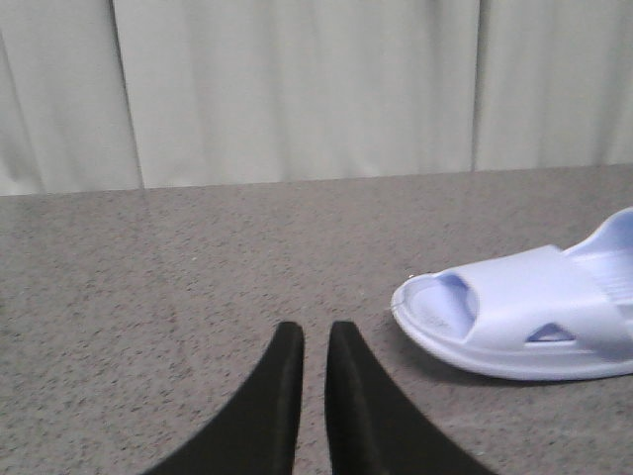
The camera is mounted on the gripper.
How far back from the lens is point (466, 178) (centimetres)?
65.0 centimetres

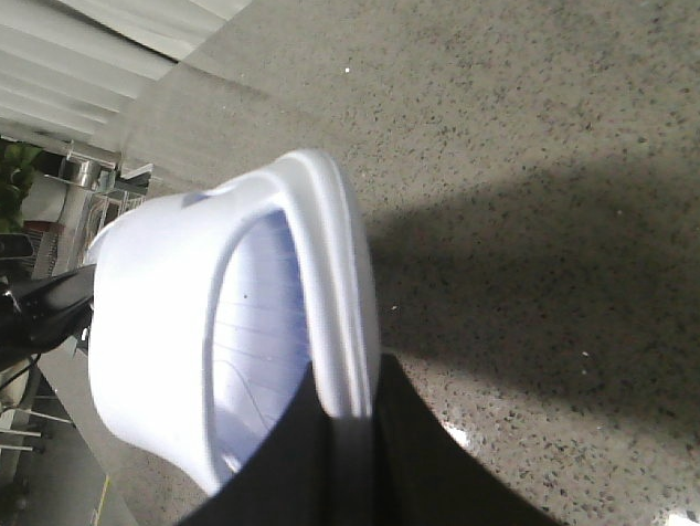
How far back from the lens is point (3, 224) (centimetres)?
149.8 centimetres

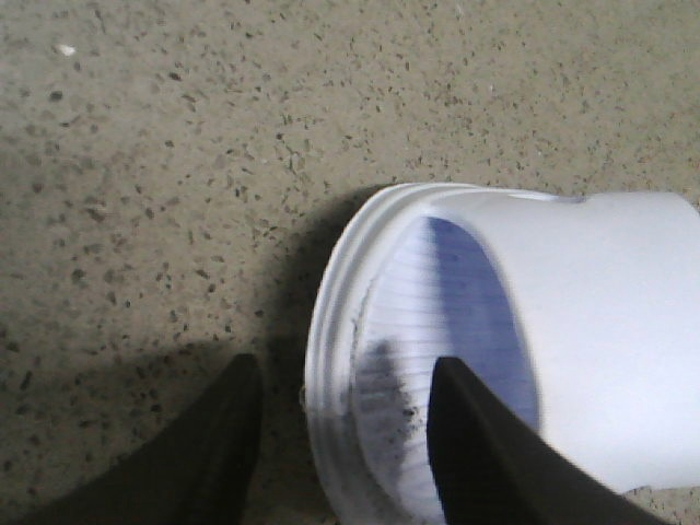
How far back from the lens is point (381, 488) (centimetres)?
11.8 centimetres

